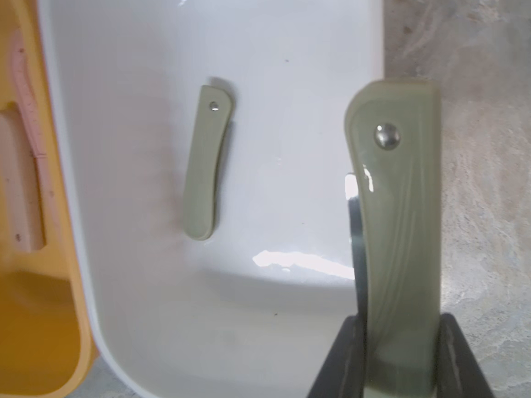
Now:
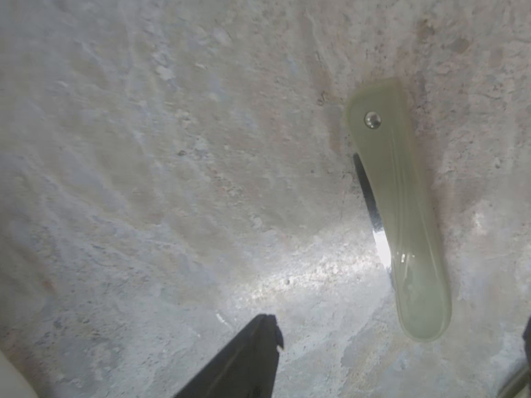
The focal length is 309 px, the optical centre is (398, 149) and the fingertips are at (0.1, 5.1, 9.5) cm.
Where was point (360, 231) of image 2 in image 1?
out of view
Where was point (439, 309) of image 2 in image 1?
out of view
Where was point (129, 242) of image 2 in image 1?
[485, 223]
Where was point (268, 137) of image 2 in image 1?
out of view
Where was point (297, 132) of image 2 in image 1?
out of view
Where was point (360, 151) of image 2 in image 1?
out of view
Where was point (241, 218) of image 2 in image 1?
out of view
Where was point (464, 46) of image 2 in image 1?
out of view
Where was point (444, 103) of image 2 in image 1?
out of view
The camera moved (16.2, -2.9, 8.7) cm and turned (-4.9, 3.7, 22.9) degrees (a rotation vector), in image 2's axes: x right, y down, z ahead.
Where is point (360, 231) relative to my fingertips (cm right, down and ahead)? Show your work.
Same point in image 1: out of view, so can't triangulate
Estimated depth ≈ 12.6 cm
Right of the camera ≈ -1.6 cm
Down from the camera ≈ 3.1 cm
Offset = (right, down, depth) - fingertips = (-1.6, 3.1, 12.6) - (0.1, 5.1, 9.5) = (-1.7, -2.0, 3.1) cm
Between the fingers? no
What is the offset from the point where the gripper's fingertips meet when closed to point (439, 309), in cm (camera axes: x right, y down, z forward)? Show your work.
Same point in image 1: out of view, so can't triangulate
Estimated depth ≈ 12.6 cm
Right of the camera ≈ 1.7 cm
Down from the camera ≈ 6.1 cm
Offset = (right, down, depth) - fingertips = (1.7, 6.1, 12.6) - (0.1, 5.1, 9.5) = (1.6, 1.0, 3.1) cm
Between the fingers? no
